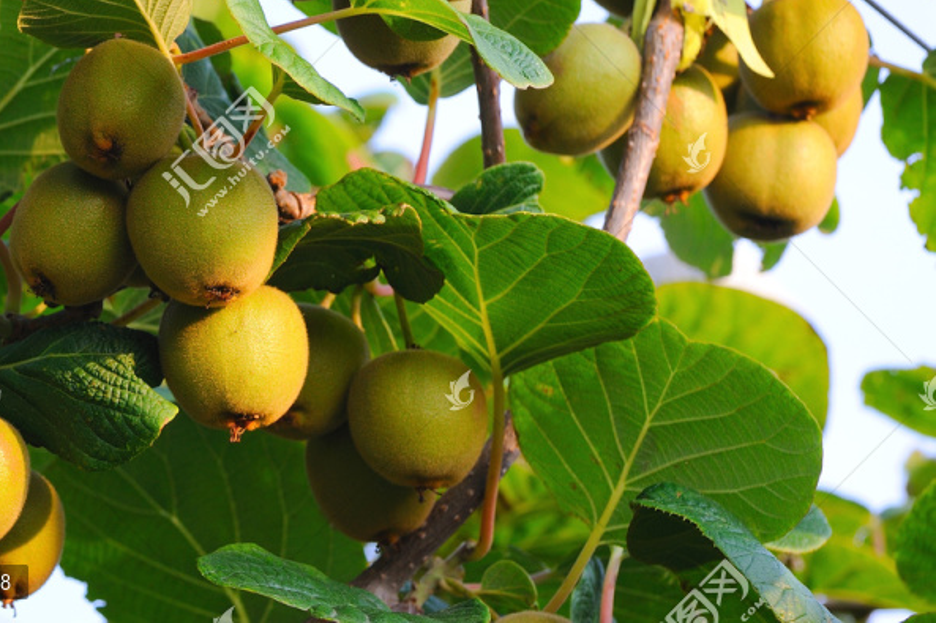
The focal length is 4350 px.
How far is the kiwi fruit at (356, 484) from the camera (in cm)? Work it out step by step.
Edge pixels: (307, 441), (422, 525)
Physical size ≈ 5.5 cm
Apparent size = sqrt((422 - 307)^2 + (525 - 441)^2) = 142 px
Distance from the camera = focal length * physical size / apparent size = 4350 * 5.5 / 142 = 168.5 cm
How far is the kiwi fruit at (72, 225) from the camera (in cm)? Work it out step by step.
Edge pixels: (68, 161), (68, 306)
Physical size ≈ 5.4 cm
Apparent size = 306 - 161 = 145 px
Distance from the camera = focal length * physical size / apparent size = 4350 * 5.4 / 145 = 162.0 cm
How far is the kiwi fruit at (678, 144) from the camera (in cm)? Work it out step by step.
Edge pixels: (710, 75), (612, 175)
Physical size ≈ 5.8 cm
Apparent size = sqrt((710 - 612)^2 + (175 - 75)^2) = 140 px
Distance from the camera = focal length * physical size / apparent size = 4350 * 5.8 / 140 = 180.2 cm
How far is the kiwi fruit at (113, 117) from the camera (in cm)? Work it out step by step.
Edge pixels: (121, 38), (121, 180)
Physical size ≈ 5.2 cm
Apparent size = 180 - 38 = 142 px
Distance from the camera = focal length * physical size / apparent size = 4350 * 5.2 / 142 = 159.3 cm
